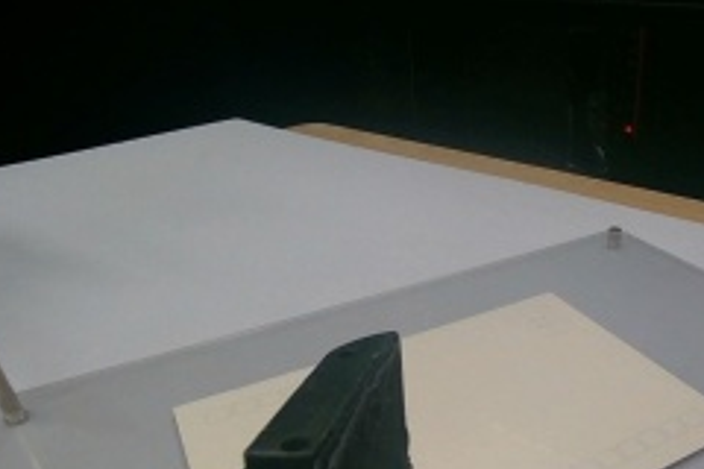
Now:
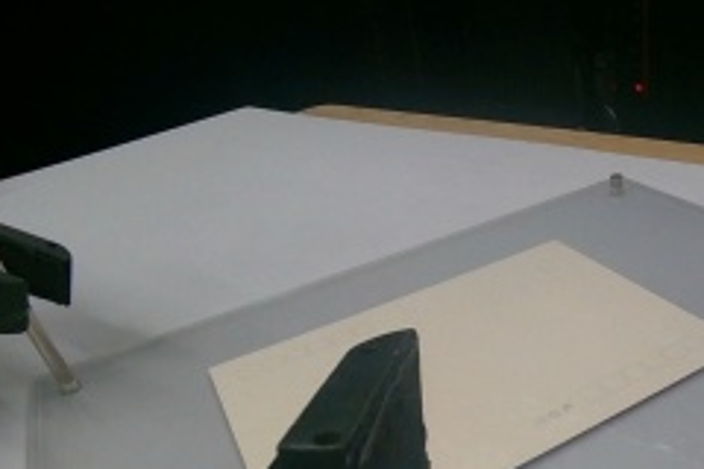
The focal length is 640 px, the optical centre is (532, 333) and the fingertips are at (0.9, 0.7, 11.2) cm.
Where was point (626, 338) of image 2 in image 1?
[623, 408]
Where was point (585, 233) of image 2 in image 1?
[581, 287]
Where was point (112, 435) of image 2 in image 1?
out of view
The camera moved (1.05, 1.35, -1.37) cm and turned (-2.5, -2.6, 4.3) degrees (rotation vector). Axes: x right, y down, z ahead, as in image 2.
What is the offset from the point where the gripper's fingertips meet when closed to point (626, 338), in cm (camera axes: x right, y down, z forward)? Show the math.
In image 1: (623, 408)
Lens distortion: small
Corrected for the turn = (623, 408) rotated by (2.5, 2.6, -4.3) degrees = (657, 372)
Parallax in y = 372 - 338 = 34 px
Pixels from centre = 372 - 333 = 39 px
Depth = (focal length * move down - pixels from centre * move ahead) / parallax = (640 * 1.35 - 39 * (-1.37)) / 34 = (864 - (-53.43)) / 34 = 917.43 / 34 = 27.0 cm
Right of the camera = (x - centre x) * depth / focal length = (626 - 532) * 27.0 / 640 = 4.0 cm
Down from the camera = (y - centre y) * depth / focal length = (338 - 333) * 27.0 / 640 = 0.2 cm
Offset = (right, down, depth) - fingertips = (4.0, 0.2, 27.0) - (0.9, 0.7, 11.2) = (3.1, -0.5, 15.8) cm
Between the fingers? no
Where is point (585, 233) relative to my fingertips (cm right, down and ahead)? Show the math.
In image 1: (581, 287)
Lens distortion: small
Corrected for the turn = (581, 287) rotated by (2.5, 2.6, -4.3) degrees = (606, 254)
Parallax in x = 606 - 585 = 21 px
Pixels from centre = 606 - 532 = 74 px
Depth = (focal length * move right - pixels from centre * move ahead) / parallax = (640 * 1.05 - 74 * (-1.37)) / 21 = (672 - (-101.38)) / 21 = 773.38 / 21 = 36.8 cm
Right of the camera = (x - centre x) * depth / focal length = (585 - 532) * 36.8 / 640 = 3.0 cm
Down from the camera = (y - centre y) * depth / focal length = (233 - 333) * 36.8 / 640 = -5.7 cm
Offset = (right, down, depth) - fingertips = (3.0, -5.7, 36.8) - (0.9, 0.7, 11.2) = (2.1, -6.4, 25.6) cm
Between the fingers? no
